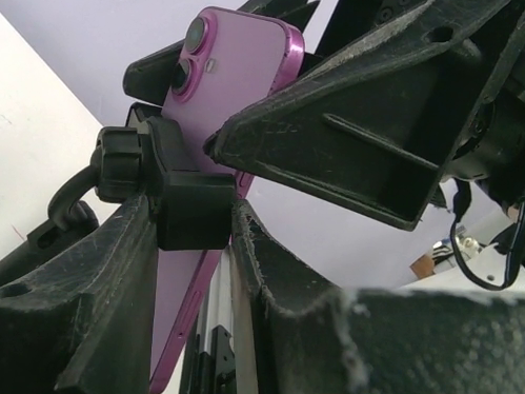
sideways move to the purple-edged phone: Right by 17mm
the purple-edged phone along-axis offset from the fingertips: 48mm
